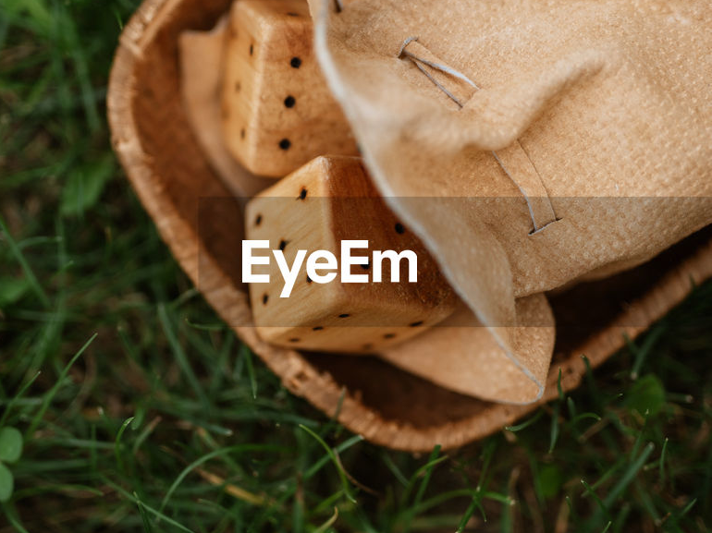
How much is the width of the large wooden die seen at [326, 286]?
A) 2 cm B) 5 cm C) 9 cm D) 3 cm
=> C
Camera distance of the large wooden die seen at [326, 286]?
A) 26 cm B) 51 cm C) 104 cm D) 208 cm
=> B
